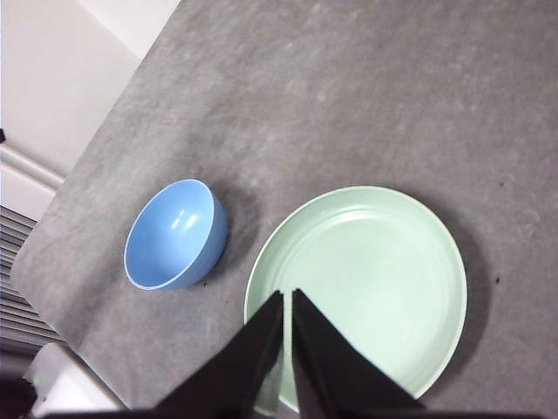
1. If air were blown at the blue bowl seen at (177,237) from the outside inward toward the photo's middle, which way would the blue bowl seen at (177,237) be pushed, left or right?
Right
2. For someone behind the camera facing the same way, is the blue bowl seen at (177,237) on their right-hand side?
No
